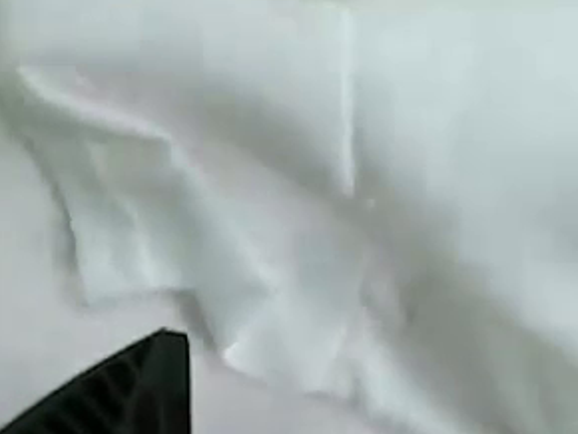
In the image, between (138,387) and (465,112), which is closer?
(138,387)

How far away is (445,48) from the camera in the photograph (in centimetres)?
18.7

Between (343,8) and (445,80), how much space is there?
0.026m

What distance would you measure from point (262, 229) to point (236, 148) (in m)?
0.019

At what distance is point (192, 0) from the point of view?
0.182 m

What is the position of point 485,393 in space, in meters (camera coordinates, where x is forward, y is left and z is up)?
(0.213, -0.046, -0.041)

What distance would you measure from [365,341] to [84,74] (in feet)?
0.284

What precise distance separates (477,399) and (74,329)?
0.312 ft

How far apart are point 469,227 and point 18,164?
99 millimetres

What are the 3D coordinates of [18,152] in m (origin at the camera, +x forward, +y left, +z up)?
(0.189, 0.057, 0.014)

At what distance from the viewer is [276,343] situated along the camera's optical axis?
0.676 feet

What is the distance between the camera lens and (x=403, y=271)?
0.204m

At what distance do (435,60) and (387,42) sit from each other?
0.035ft

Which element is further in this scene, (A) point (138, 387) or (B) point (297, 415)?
(B) point (297, 415)

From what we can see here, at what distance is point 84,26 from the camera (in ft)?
0.597

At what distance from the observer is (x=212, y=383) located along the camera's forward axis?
208 millimetres

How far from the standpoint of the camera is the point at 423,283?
0.673ft

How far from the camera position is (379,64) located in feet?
0.615

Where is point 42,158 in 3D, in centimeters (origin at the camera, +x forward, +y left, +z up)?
(18.9, 5.2, 1.3)

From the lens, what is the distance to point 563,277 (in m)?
0.205

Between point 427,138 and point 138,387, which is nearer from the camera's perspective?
point 138,387
